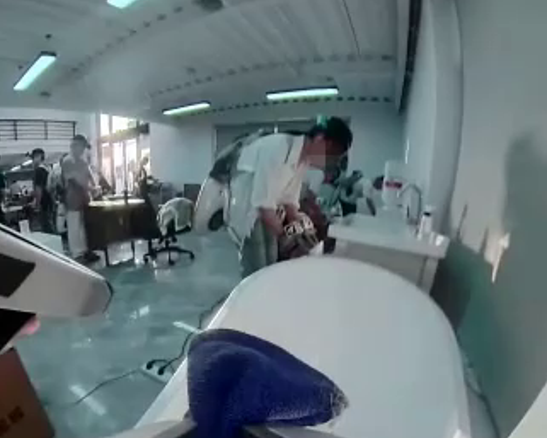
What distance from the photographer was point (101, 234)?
2.77 meters

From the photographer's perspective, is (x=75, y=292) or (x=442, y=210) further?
(x=442, y=210)

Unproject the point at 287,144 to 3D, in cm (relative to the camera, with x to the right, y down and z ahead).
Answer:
(7.5, -39.2, 139.9)

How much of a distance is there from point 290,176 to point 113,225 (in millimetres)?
2566

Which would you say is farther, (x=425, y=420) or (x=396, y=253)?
(x=396, y=253)

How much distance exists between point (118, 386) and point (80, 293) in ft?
4.72

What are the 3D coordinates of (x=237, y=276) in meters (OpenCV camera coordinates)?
(-0.387, 0.628, 2.763)

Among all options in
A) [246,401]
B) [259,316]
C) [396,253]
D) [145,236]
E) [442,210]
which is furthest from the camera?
[145,236]

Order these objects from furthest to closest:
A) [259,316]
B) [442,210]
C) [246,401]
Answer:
1. [442,210]
2. [259,316]
3. [246,401]

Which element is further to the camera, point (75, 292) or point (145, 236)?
point (145, 236)

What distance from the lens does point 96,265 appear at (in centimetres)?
274.5

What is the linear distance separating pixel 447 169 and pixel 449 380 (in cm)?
148.9

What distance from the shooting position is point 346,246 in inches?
46.06

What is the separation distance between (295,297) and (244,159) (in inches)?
32.84

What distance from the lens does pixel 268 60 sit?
3793mm

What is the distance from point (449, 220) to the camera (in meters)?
1.53

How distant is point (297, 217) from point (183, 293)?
1418 mm

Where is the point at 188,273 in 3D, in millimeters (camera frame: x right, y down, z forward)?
(-960, 593, 2755)

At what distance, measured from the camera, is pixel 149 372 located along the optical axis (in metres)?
1.15

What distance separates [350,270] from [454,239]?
807 mm

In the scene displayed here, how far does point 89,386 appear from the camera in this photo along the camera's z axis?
0.96 meters

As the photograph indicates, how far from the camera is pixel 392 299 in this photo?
846mm

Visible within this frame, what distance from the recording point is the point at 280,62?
3836mm
